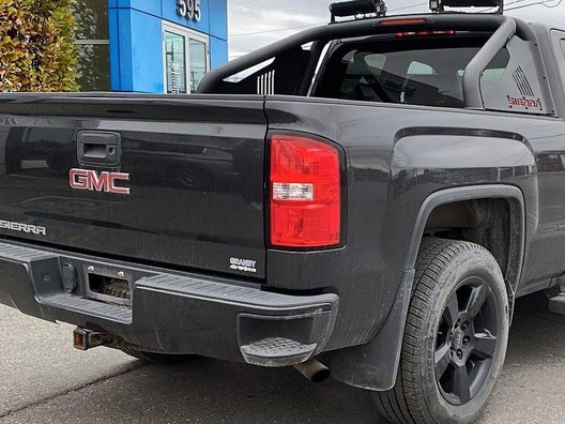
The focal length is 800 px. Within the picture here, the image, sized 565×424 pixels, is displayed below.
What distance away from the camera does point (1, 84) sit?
878 cm

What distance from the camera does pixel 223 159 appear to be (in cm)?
289

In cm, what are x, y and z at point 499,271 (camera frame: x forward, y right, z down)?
(361, 101, 28)

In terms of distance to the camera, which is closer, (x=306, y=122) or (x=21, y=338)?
(x=306, y=122)

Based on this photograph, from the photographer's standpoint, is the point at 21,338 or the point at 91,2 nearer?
the point at 21,338

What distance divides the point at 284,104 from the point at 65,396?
2.24 meters

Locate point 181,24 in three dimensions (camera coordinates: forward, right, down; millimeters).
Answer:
(13698, -1651, -3125)

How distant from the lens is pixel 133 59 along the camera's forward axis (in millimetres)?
12122

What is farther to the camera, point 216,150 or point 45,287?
point 45,287

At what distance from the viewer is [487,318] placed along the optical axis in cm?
367

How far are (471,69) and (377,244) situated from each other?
1.37m

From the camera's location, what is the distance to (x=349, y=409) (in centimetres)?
390

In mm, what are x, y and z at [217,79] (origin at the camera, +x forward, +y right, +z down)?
(5334, -412, -863)

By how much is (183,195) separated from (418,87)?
2084mm

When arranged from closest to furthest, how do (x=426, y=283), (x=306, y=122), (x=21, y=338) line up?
(x=306, y=122)
(x=426, y=283)
(x=21, y=338)

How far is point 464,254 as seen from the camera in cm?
340

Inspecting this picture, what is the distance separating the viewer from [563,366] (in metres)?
4.52

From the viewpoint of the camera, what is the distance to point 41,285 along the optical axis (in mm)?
3434

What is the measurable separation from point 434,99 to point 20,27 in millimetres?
5683

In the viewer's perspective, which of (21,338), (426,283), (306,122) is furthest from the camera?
(21,338)

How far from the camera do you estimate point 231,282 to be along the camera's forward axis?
9.59 ft

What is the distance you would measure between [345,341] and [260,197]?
62 centimetres

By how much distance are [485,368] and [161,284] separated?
162 centimetres
